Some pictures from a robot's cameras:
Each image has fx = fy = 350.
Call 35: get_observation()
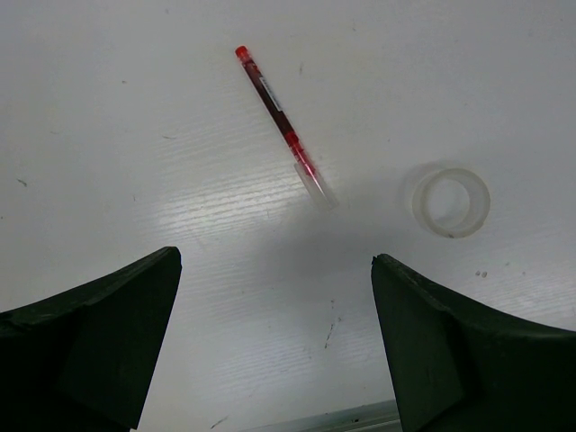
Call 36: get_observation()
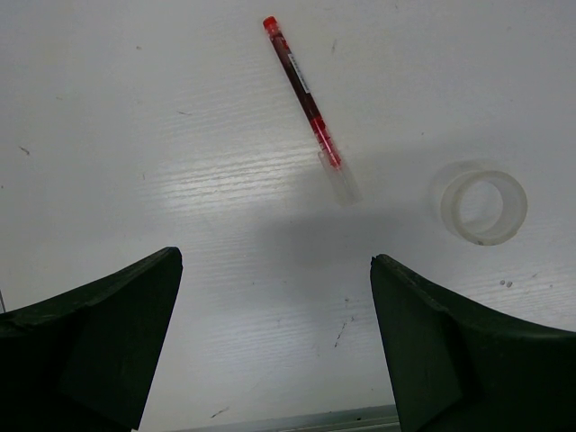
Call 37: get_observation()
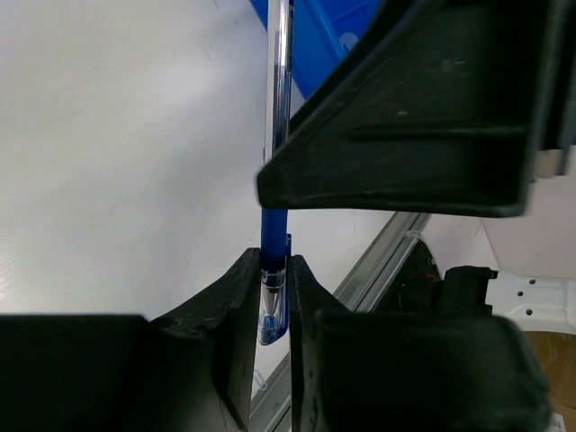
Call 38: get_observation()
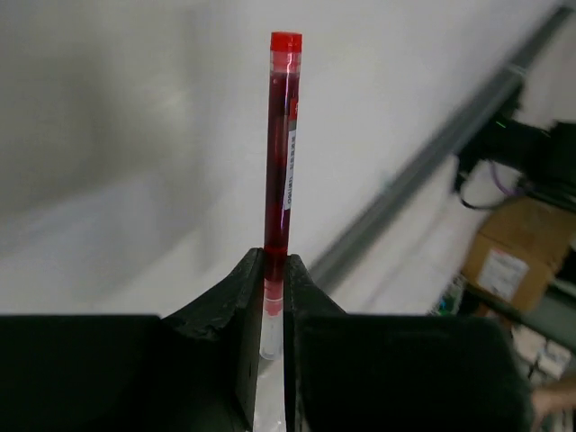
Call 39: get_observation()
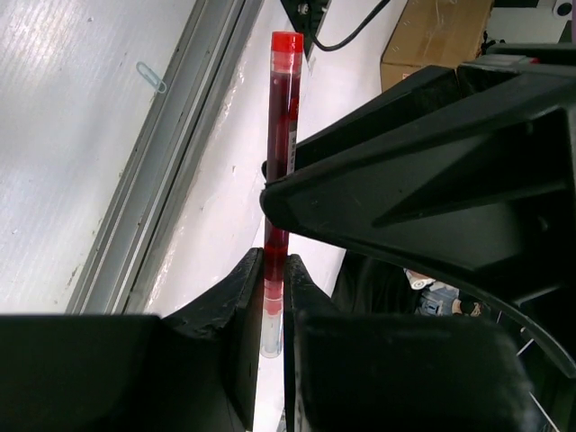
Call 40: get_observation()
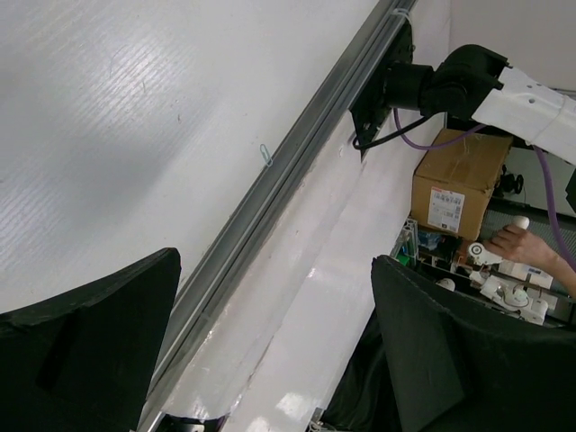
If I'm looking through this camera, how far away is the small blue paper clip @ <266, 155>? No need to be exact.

14 inches

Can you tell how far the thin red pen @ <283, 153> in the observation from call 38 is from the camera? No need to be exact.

5 inches

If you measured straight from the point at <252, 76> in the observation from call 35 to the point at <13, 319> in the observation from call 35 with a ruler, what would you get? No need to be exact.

9 inches

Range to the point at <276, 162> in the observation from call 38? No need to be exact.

5 inches

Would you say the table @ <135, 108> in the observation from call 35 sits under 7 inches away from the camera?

No

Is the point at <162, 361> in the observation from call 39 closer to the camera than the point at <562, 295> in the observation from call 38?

Yes

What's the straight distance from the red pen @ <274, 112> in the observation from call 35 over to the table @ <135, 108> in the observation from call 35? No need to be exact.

4 inches

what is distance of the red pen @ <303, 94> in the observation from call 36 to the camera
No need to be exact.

10 inches

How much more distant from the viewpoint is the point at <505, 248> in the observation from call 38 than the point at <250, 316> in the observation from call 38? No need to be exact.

26 inches

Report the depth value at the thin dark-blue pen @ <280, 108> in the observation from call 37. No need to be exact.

5 inches

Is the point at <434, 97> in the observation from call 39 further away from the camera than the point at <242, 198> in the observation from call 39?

No

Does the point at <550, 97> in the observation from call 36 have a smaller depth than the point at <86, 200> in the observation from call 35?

Yes

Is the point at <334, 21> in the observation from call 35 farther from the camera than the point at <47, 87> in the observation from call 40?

Yes

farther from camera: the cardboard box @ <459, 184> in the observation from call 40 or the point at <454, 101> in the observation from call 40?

The cardboard box @ <459, 184> in the observation from call 40

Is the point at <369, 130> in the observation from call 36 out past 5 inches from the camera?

Yes

